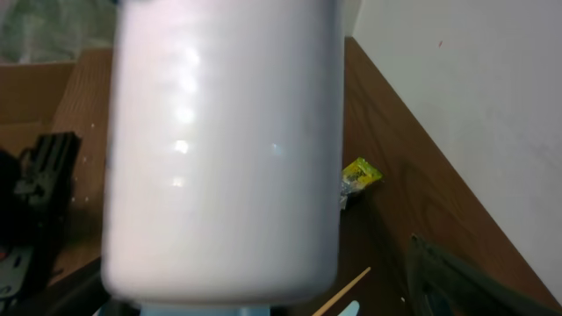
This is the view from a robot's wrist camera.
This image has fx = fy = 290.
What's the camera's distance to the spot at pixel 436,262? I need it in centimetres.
About 8.5 cm.

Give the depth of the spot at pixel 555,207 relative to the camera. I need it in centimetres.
41.1 cm, roughly.

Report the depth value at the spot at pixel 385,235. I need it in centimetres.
Around 47.6 cm.

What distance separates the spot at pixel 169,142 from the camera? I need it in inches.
Approximately 2.5 in.

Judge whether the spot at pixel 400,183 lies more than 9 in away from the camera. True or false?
True

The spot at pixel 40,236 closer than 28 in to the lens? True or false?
True

